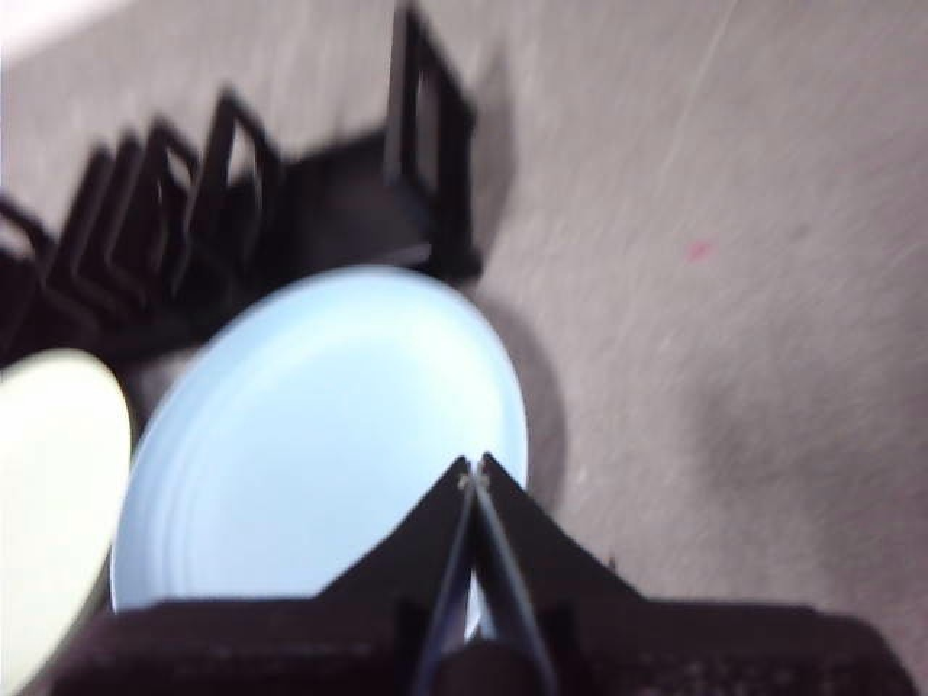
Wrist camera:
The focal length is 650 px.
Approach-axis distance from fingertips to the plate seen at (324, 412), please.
about 186 millimetres
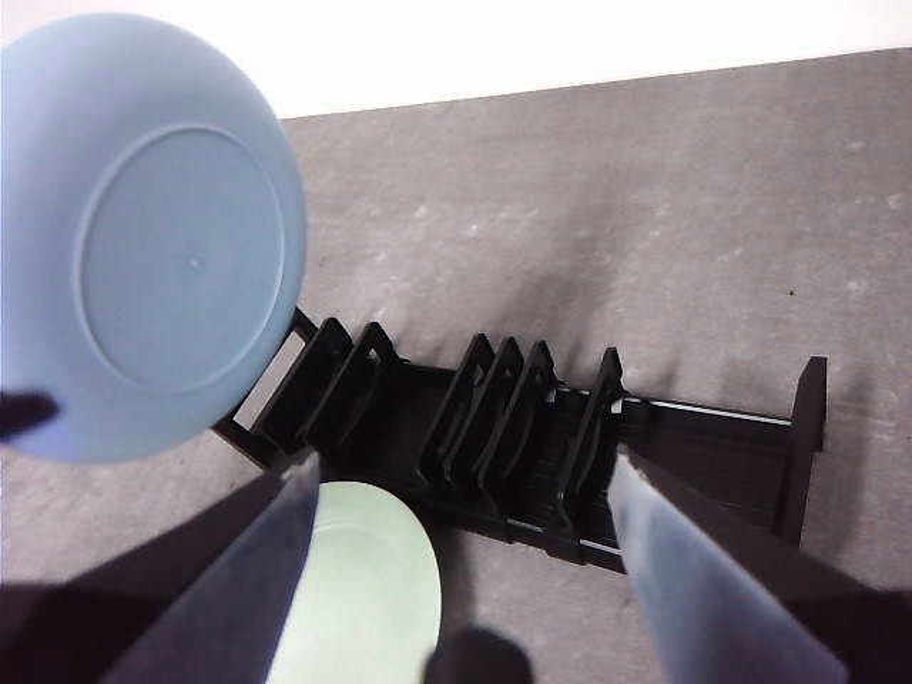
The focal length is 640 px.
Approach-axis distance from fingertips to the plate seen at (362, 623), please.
about 223 millimetres
